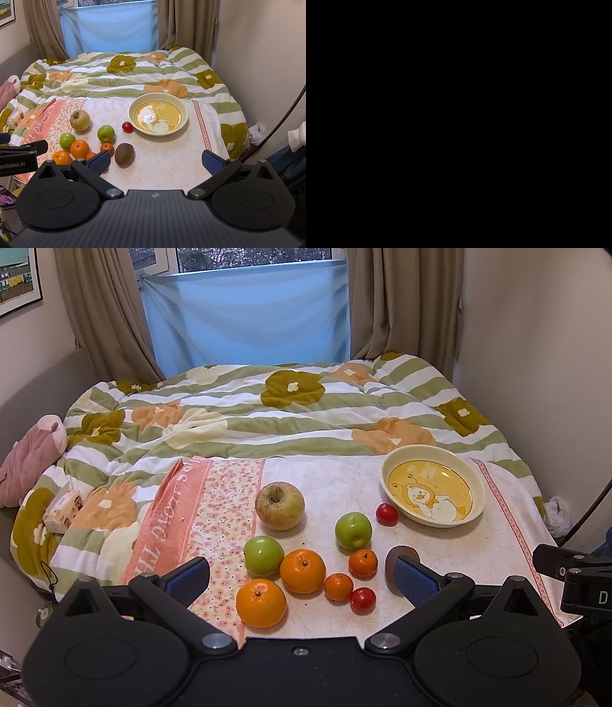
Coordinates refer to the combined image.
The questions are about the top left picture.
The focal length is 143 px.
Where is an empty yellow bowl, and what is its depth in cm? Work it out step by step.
Position in the image: (132, 108)
Edges: (127, 114), (188, 114)
Span in the image = 188 - 127 = 61 px
Actual span ≈ 19.8 cm
Distance from the camera = focal length × actual span / span in the image = 143 × 19.8 / 61 = 46.4 cm
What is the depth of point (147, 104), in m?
0.53
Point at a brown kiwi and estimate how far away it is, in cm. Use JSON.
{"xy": [124, 153], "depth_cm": 35.7}
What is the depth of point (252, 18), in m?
0.65
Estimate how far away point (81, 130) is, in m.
0.42
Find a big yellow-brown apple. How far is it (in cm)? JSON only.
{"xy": [79, 120], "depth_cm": 40.7}
